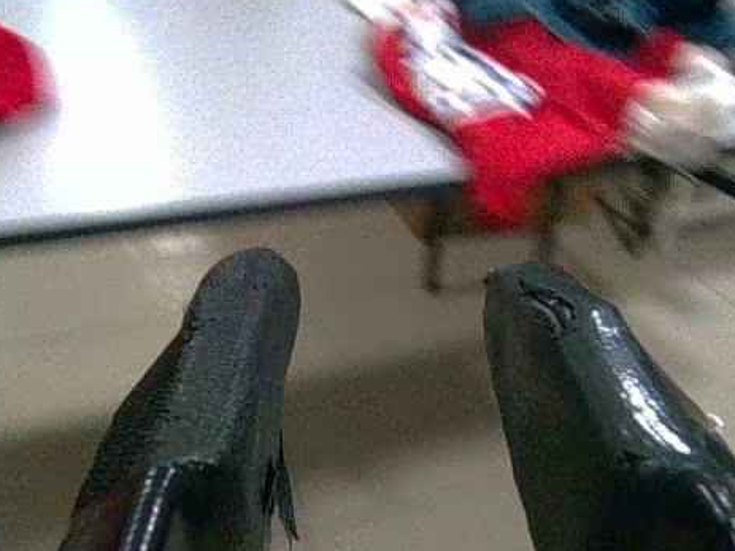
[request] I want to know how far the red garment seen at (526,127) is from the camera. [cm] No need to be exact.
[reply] 46cm
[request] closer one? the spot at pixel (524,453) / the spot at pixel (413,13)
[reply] the spot at pixel (524,453)
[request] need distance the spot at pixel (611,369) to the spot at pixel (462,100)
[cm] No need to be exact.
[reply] 46cm
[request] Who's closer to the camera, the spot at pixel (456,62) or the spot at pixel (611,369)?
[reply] the spot at pixel (611,369)
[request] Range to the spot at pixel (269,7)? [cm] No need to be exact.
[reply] 85cm
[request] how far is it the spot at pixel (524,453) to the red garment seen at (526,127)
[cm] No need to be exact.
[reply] 41cm
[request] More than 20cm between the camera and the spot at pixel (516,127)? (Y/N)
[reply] Y
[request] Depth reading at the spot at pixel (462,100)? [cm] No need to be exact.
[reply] 50cm
